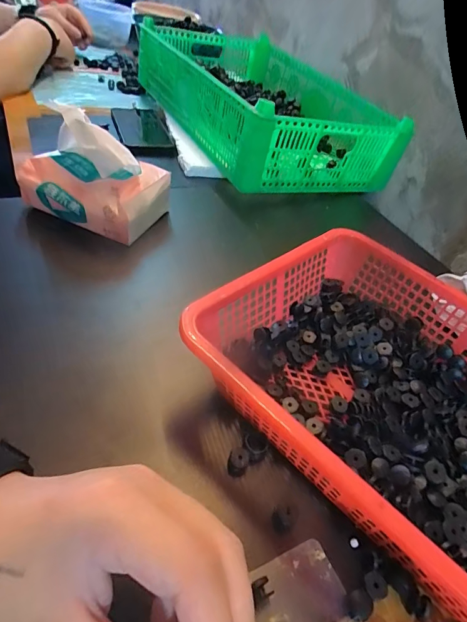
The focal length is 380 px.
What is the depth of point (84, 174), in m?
0.366
